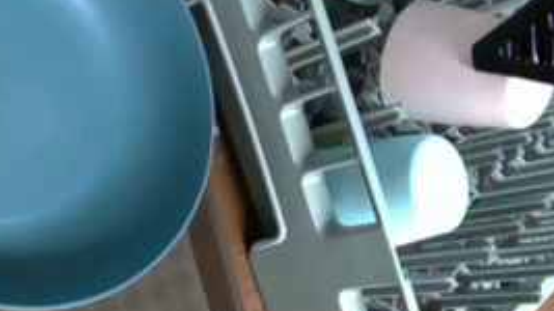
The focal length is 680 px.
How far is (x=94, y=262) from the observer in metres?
0.31

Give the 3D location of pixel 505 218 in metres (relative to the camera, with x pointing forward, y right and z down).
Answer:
(0.581, 0.189, 0.054)

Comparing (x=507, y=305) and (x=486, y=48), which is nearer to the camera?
(x=486, y=48)

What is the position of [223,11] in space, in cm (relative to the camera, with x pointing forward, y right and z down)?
(38.7, -3.1, -8.0)

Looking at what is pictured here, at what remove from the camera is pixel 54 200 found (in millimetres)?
328

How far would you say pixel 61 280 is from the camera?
29.1 centimetres

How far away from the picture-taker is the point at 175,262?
37.5cm

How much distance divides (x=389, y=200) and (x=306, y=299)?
78 millimetres

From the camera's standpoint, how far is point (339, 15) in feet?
1.64

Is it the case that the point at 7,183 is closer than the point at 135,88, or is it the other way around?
the point at 7,183

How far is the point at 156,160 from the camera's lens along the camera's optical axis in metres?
0.35

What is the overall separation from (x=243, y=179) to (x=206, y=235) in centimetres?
5.5

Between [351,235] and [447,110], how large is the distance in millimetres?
101

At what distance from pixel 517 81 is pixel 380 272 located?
0.430ft

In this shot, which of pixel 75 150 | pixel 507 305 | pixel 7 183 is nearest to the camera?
pixel 7 183

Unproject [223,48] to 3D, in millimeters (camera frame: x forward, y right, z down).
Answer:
(390, -32, -60)

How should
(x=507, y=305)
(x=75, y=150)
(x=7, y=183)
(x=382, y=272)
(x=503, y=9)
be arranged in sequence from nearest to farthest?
(x=7, y=183) → (x=75, y=150) → (x=382, y=272) → (x=507, y=305) → (x=503, y=9)

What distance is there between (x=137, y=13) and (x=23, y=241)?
133mm

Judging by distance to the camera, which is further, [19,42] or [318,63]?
[318,63]

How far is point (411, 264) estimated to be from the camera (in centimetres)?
49.0

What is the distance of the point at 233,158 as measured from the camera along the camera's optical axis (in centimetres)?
42.6

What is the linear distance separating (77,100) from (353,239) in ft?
0.54

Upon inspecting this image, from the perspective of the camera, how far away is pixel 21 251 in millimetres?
304
